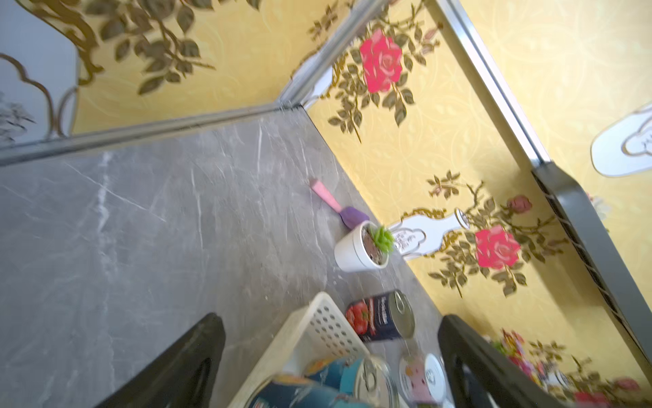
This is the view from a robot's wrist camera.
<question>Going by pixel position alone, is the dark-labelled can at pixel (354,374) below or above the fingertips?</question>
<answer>below</answer>
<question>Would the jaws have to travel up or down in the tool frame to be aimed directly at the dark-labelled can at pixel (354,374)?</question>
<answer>down</answer>
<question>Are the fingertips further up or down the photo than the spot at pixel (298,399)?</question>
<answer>up</answer>
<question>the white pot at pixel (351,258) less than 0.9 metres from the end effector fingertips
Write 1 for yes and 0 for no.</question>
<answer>1</answer>
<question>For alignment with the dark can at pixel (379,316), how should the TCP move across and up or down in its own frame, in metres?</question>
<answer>0.089 metres right and 0.260 metres down</answer>
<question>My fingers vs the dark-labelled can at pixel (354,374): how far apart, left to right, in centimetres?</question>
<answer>3.2 centimetres right</answer>
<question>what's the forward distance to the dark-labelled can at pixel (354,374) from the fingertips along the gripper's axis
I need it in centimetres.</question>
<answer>about 9.2 centimetres</answer>
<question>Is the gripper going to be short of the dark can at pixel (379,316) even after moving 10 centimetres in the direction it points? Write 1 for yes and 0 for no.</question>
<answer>1</answer>
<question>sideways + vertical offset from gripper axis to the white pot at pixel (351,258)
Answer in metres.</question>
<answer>0.050 metres right and 0.222 metres down</answer>
